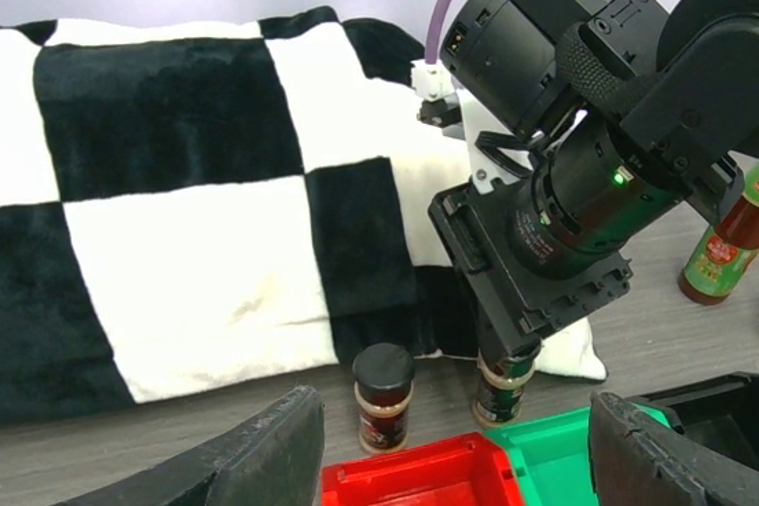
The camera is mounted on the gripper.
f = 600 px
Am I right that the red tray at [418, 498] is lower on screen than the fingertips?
yes

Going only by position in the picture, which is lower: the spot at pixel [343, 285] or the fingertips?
the fingertips

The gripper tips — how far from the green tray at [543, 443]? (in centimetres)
~31.9 cm

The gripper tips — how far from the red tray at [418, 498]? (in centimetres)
~31.7 cm

